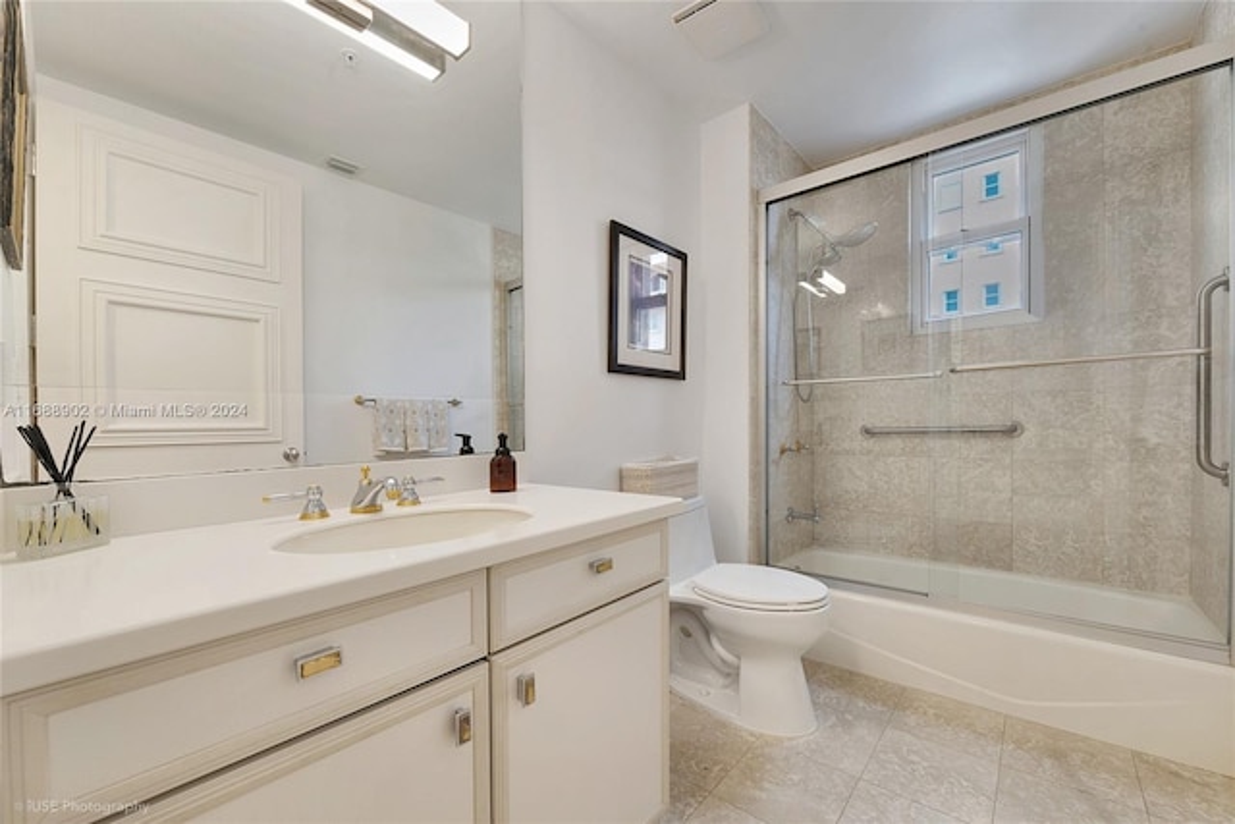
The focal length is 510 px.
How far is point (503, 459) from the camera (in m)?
1.379
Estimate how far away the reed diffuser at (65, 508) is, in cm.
77.8
